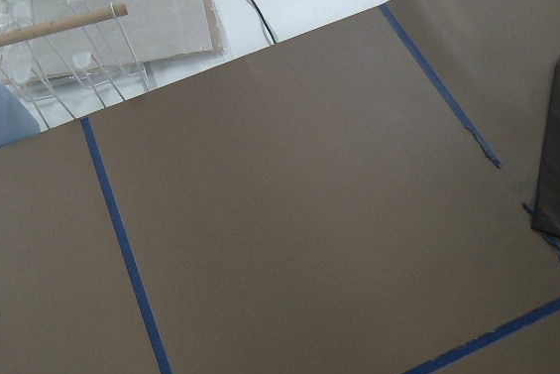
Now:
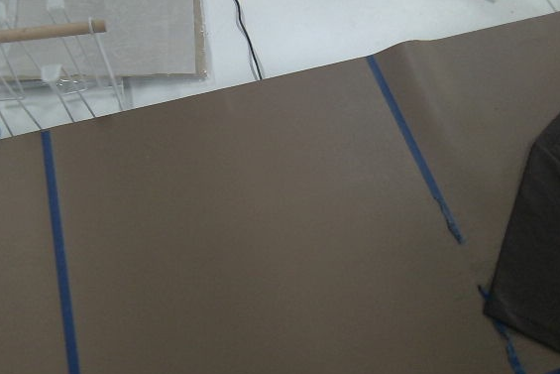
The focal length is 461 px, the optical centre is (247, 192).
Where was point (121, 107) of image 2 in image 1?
[148, 89]
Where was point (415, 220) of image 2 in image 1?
[451, 152]
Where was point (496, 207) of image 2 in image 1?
[528, 129]
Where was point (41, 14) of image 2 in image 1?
[56, 15]
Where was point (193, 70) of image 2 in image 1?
[210, 47]
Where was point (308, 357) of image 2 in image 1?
[368, 292]
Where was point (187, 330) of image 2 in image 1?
[248, 282]
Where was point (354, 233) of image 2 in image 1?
[393, 172]
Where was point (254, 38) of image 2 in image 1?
[263, 8]
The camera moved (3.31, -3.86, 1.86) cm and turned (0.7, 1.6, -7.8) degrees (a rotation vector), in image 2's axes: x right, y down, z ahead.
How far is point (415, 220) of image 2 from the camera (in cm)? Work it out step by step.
Same point in image 1: (451, 152)
Lens distortion: small
Corrected for the turn = (451, 152) rotated by (-0.7, -1.6, 7.8) degrees = (439, 185)
Disparity in y = 185 - 220 = -35 px
Pixels from centre = 185 - 192 = -7 px
Depth = (focal length * move down - pixels from centre * move ahead) / disparity = (461 * (-3.86) - (-7) * 1.86) / (-35) = (-1779.46 - (-13.02)) / (-35) = -1766.44 / (-35) = 50.5 cm
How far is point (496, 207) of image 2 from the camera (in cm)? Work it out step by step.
Same point in image 1: (528, 129)
Lens distortion: small
Corrected for the turn = (528, 129) rotated by (-0.7, -1.6, 7.8) degrees = (516, 173)
Disparity in y = 173 - 207 = -34 px
Pixels from centre = 173 - 192 = -19 px
Depth = (focal length * move down - pixels from centre * move ahead) / disparity = (461 * (-3.86) - (-19) * 1.86) / (-34) = (-1779.46 - (-35.34)) / (-34) = -1744.12 / (-34) = 51.3 cm
